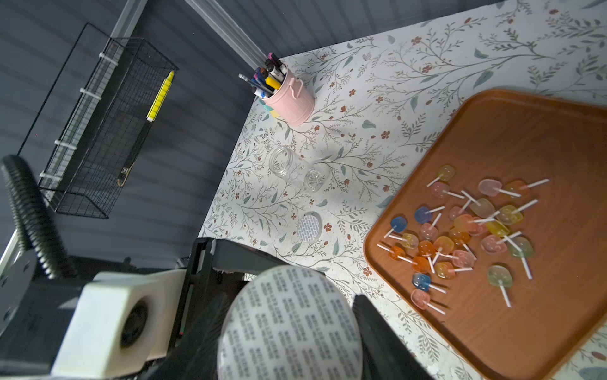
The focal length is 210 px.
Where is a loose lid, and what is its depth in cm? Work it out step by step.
Position in the image: (308, 226)
Opposite edges: (308, 243), (310, 212)
Apparent size = √((310 − 308)² + (243 − 212)²) = 31 px
Physical size ≈ 6.1 cm
Depth = focal length × physical size ÷ apparent size = 210 × 6.1 ÷ 31 = 41.3 cm
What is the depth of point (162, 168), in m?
0.66
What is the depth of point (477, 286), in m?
0.27
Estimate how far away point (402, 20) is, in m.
0.46
